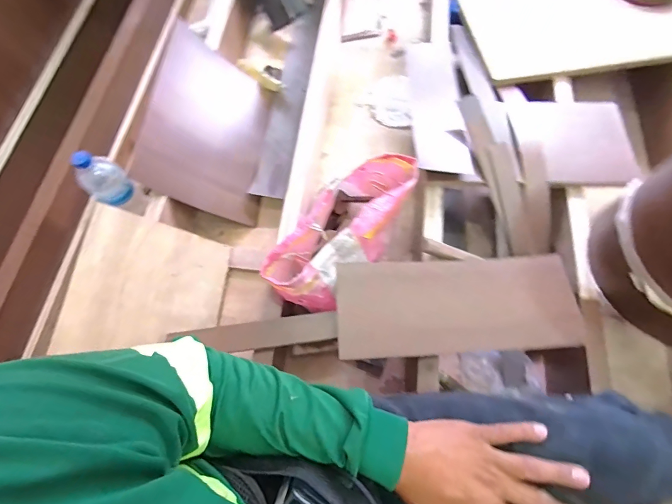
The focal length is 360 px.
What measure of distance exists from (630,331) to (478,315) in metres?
0.38

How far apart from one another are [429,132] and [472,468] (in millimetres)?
678

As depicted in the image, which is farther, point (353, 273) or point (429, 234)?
point (429, 234)

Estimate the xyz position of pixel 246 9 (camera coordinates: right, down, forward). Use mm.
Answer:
(-267, -722, 1060)

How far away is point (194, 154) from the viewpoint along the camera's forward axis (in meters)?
0.83

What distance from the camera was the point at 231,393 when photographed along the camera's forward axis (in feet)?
1.13

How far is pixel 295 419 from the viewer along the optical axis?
0.34 m

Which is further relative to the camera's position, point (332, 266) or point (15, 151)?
point (15, 151)

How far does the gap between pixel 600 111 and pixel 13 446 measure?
100.3 cm

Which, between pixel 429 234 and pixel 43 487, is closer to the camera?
pixel 43 487

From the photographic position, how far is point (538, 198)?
71.3cm

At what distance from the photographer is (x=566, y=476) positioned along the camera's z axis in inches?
13.44

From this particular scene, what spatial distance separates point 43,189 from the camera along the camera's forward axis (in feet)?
2.52

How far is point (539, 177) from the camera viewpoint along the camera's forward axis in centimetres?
71.7

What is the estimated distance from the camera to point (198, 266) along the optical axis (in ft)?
2.54

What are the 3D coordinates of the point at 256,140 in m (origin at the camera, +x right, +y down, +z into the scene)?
(-0.213, -0.299, 0.952)

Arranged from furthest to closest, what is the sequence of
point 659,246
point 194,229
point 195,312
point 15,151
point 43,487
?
1. point 15,151
2. point 194,229
3. point 195,312
4. point 659,246
5. point 43,487

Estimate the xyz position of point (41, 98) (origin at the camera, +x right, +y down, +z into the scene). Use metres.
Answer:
(-0.925, -0.482, 1.118)

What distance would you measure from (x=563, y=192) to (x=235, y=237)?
762 millimetres

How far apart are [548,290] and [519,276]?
53 millimetres

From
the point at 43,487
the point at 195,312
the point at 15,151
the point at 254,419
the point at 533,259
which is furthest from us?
the point at 15,151

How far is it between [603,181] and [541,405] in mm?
534

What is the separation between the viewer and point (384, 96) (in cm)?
102.9
